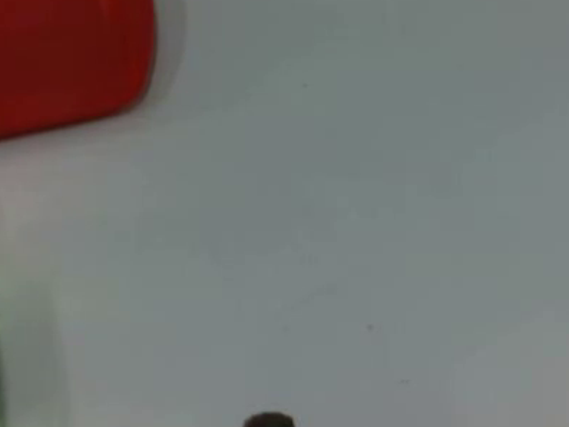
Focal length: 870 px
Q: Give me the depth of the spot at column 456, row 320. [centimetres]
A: About 46.4 centimetres
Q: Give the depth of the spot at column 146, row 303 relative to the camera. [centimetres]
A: About 48.3 centimetres
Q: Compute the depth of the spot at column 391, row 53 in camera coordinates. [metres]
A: About 0.613 metres
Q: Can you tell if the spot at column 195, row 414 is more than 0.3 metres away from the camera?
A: Yep
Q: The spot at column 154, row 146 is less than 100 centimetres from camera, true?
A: Yep
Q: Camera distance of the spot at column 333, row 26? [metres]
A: About 0.636 metres
